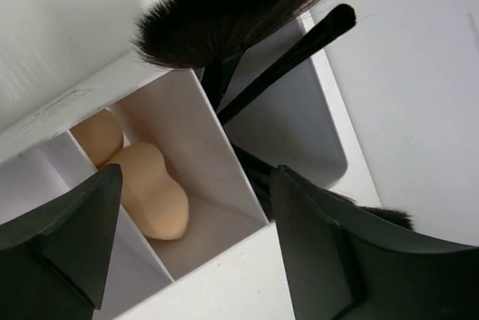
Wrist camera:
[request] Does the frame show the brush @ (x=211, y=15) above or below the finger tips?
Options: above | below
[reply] above
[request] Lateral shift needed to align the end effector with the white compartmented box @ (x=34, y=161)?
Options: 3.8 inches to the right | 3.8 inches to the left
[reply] 3.8 inches to the left
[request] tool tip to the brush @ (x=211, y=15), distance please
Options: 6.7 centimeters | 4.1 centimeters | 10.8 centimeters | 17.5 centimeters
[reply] 6.7 centimeters
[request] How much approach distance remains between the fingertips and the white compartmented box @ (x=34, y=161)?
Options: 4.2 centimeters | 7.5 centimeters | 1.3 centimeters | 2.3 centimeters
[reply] 4.2 centimeters
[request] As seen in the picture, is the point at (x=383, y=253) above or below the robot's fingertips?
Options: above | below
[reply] below
